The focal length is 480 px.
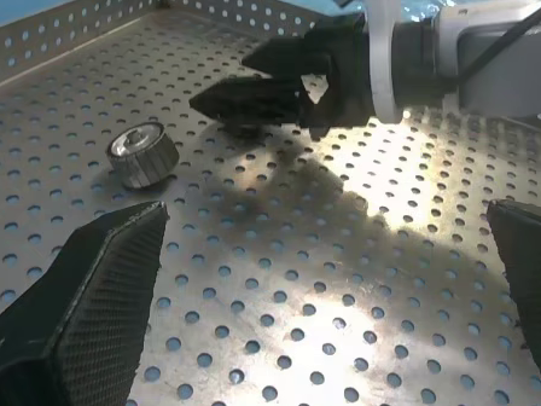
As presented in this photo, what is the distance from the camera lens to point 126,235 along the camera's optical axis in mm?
83

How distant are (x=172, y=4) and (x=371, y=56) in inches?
11.59

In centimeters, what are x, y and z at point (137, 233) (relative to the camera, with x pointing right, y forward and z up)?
(-2.5, 8.8, -0.6)

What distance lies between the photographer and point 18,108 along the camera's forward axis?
1.045 feet

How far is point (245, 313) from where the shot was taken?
218 mm

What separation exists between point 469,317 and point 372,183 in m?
0.102

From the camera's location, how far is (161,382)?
0.191 meters

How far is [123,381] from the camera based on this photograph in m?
0.078

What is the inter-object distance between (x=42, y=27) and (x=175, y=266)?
9.57 inches

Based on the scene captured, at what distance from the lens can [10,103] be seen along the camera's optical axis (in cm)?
32.2

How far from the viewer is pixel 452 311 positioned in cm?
23.3

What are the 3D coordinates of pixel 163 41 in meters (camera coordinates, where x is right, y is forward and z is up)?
(-0.097, 0.421, 0.146)

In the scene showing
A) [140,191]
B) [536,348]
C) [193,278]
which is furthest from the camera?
[140,191]

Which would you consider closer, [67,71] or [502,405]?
[502,405]

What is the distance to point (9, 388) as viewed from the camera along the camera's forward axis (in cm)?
5.9

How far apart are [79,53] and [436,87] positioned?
0.938 feet

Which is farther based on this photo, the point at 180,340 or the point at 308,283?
the point at 308,283

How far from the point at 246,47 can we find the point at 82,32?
0.467 feet

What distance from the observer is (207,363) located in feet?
0.656

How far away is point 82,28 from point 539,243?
40.0 cm

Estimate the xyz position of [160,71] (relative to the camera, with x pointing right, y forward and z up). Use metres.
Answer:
(-0.090, 0.380, 0.106)

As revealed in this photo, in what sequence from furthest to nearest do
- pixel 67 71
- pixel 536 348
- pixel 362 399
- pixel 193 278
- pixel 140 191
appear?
1. pixel 67 71
2. pixel 140 191
3. pixel 193 278
4. pixel 362 399
5. pixel 536 348

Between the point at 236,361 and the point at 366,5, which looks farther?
the point at 366,5
